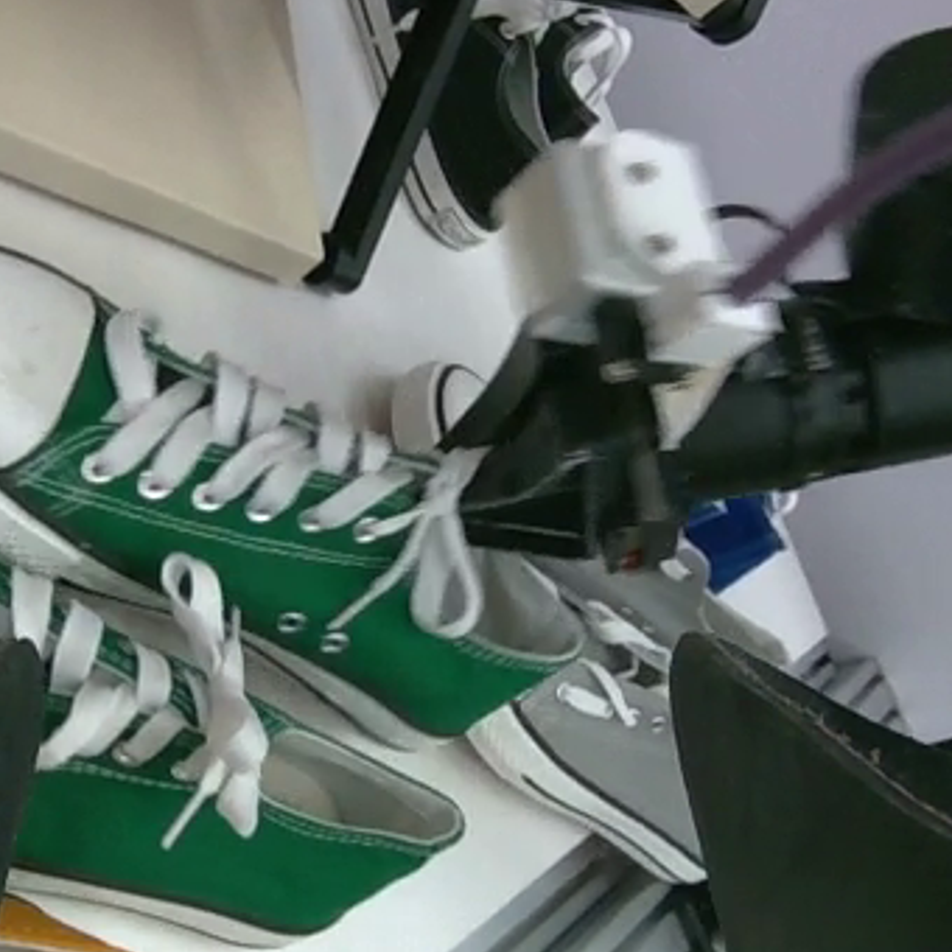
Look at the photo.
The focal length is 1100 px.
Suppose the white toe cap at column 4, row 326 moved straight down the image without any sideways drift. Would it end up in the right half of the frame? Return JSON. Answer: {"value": "no"}
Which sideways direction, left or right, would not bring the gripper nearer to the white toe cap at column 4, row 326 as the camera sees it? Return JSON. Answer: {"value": "right"}
